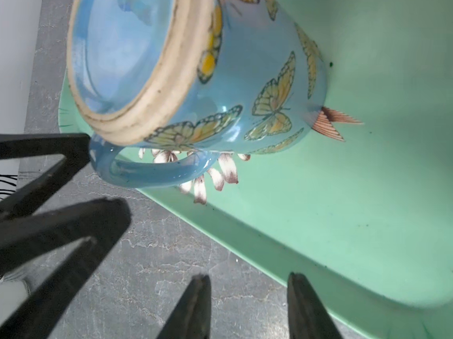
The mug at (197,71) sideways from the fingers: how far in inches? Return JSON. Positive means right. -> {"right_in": -0.6}
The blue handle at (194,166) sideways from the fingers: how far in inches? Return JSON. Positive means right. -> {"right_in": -1.5}
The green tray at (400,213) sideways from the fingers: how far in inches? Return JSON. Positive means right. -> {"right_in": 3.1}
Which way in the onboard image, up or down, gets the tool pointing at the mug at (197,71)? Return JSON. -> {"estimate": "up"}
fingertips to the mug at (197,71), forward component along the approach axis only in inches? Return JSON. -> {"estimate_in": 0.7}
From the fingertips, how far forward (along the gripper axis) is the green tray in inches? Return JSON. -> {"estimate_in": 1.9}
